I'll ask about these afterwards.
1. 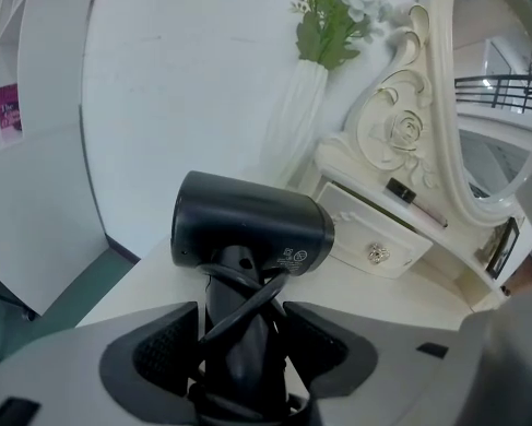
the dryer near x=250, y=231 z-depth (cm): 11
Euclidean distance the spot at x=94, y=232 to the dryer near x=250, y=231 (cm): 104
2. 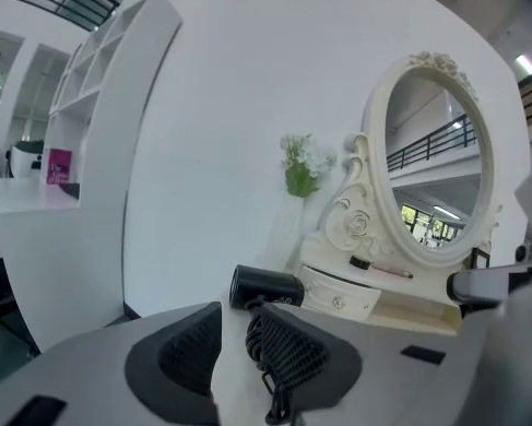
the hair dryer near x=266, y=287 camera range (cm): 24
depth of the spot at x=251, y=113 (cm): 51
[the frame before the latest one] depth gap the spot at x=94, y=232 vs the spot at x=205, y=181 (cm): 49
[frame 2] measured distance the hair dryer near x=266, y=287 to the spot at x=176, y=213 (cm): 52
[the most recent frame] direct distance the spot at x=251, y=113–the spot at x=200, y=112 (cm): 22
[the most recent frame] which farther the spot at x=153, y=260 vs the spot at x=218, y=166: spot at x=153, y=260
